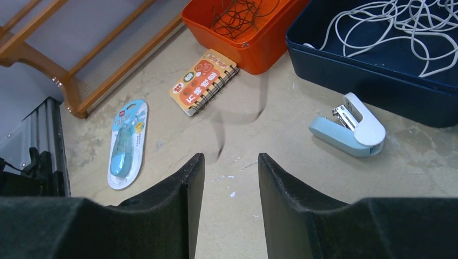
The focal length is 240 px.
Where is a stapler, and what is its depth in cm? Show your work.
Location: (358, 137)
Opposite edges: (334, 146), (371, 114)
Apparent size = √((371 − 334)² + (146 − 114)²) = 49 px
Real size ≈ 4.5 cm
Distance from the camera = focal length × real size ÷ apparent size = 240 × 4.5 ÷ 49 = 22.0 cm
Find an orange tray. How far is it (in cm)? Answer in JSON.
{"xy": [255, 49], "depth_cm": 30.0}
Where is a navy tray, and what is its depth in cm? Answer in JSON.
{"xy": [376, 75], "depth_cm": 21.1}
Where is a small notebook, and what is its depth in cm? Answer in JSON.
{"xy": [214, 70], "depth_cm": 36.4}
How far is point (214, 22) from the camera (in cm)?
43.5
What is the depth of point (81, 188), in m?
0.39
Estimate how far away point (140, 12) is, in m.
0.56
